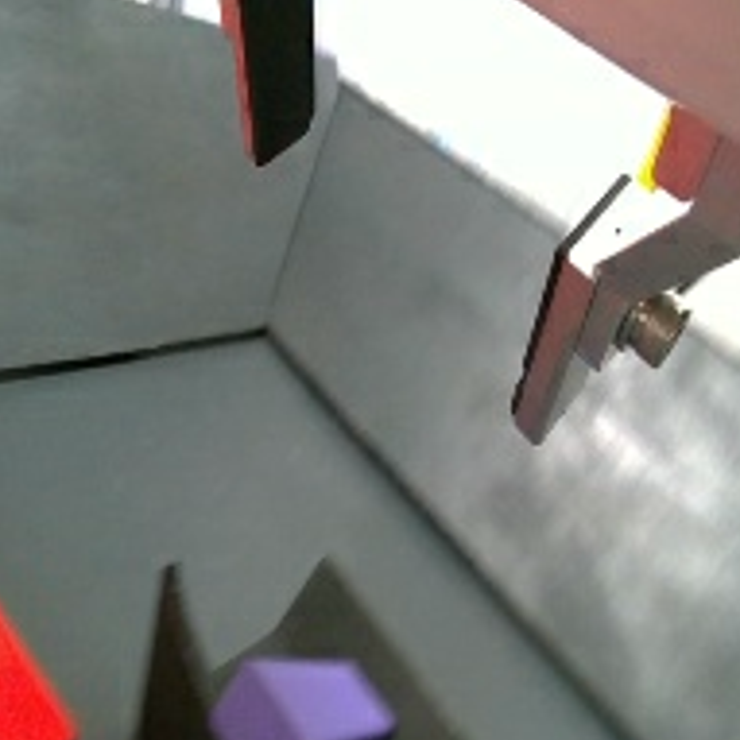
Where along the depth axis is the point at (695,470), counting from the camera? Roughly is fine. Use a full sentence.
Looking through the camera, the point at (695,470) is about 395 mm away.
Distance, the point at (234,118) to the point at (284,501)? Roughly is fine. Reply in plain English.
Straight-line distance, the point at (234,118) to the point at (284,501): 267 mm.
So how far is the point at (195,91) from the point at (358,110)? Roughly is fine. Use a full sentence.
Measured point to point, the point at (195,91) and the point at (358,110) are 168 mm apart.
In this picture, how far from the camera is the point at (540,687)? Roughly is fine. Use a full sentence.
The point at (540,687) appears at a camera distance of 362 mm.
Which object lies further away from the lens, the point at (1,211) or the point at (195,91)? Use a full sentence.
From the camera's viewpoint, the farther of the point at (1,211) and the point at (195,91) is the point at (195,91).
